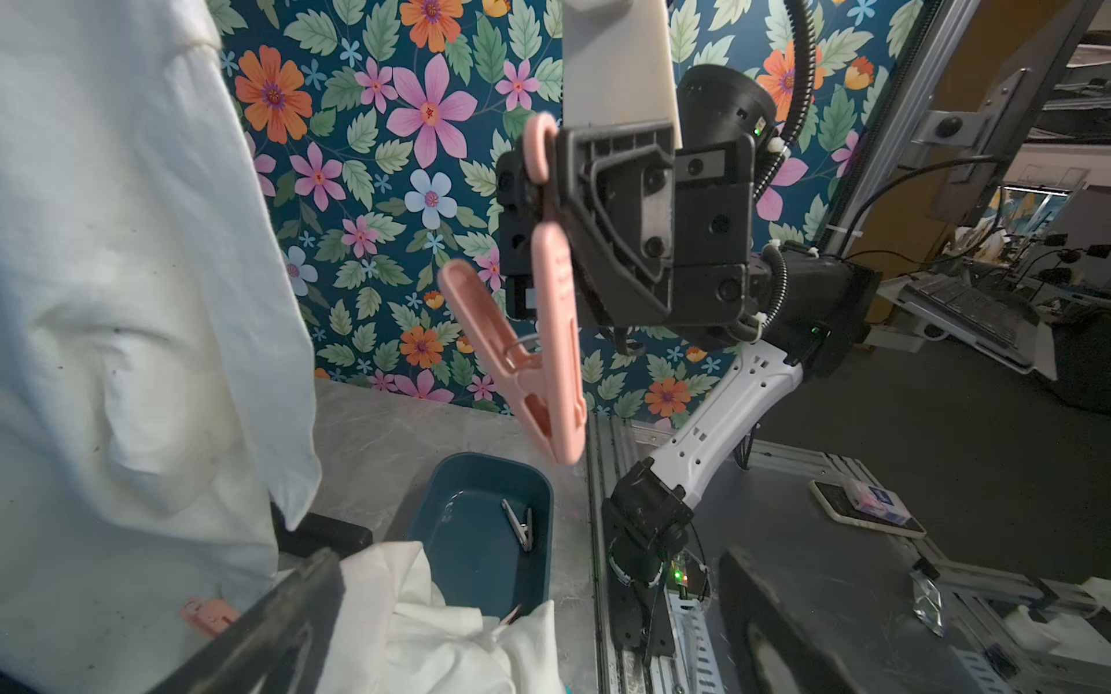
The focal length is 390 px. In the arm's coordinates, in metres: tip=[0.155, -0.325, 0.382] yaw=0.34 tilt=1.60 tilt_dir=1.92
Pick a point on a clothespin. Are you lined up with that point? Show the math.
Clothespin: pixel (547, 334)
Spot straight below the gripper: below the picture
Error right in the picture ≈ -0.006 m
Error up in the picture ≈ 0.016 m
Picture right, in the arm's axes = (cos(yaw), sin(yaw)) = (cos(0.34), sin(0.34)) = (0.943, 0.333)
Picture up, in the arm's axes = (-sin(yaw), cos(yaw)) = (-0.333, 0.943)
Move = error right × picture right + error up × picture up = -0.006 × (0.943, 0.333) + 0.016 × (-0.333, 0.943) = (-0.011, 0.013) m
Goal = tip + move = (0.155, -0.325) + (-0.011, 0.013) = (0.144, -0.312) m
Length of the move = √((-0.011)² + 0.013²) = 0.017 m
Lined up (within 0.02 m)? 0.017 < 0.02, so yes
